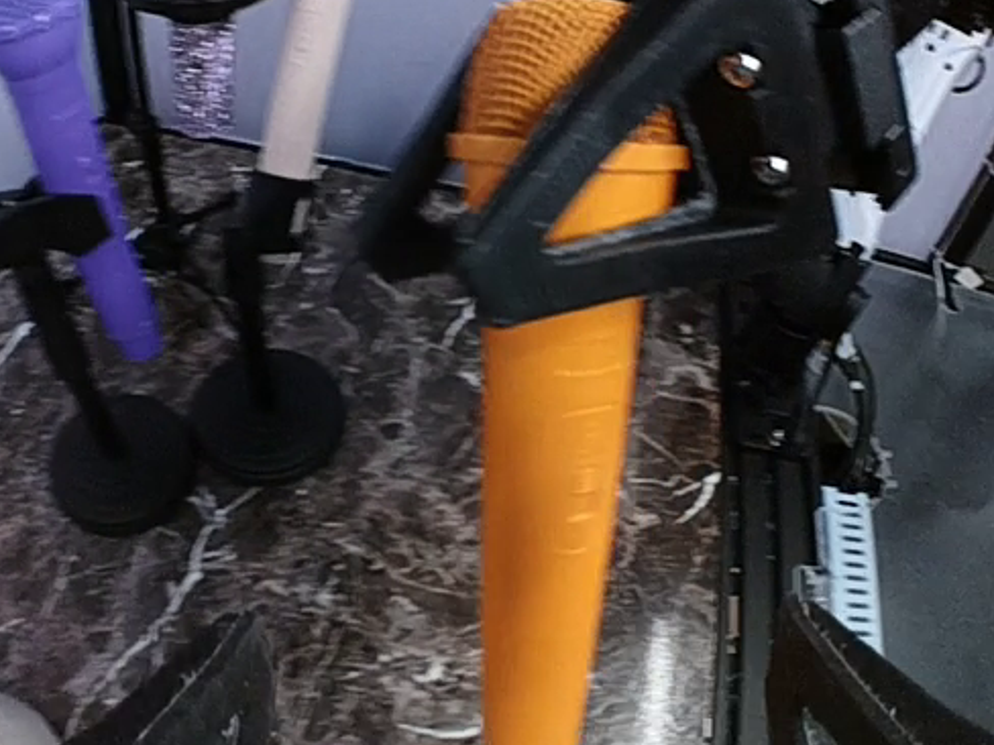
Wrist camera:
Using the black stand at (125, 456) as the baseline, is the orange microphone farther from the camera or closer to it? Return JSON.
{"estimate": "closer"}
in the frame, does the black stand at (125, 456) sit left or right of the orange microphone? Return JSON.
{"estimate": "left"}
